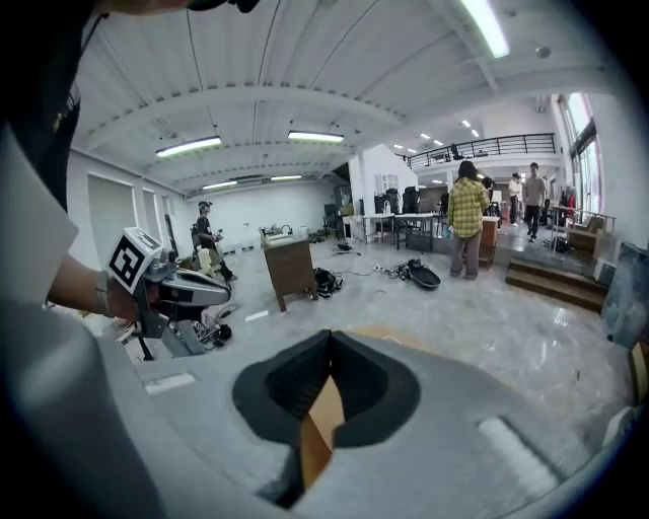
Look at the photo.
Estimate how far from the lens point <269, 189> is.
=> about 535.8 centimeters
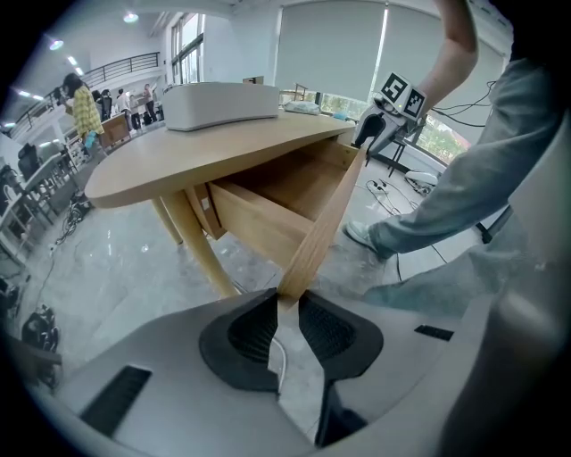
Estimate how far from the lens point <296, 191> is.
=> about 23.9 centimeters
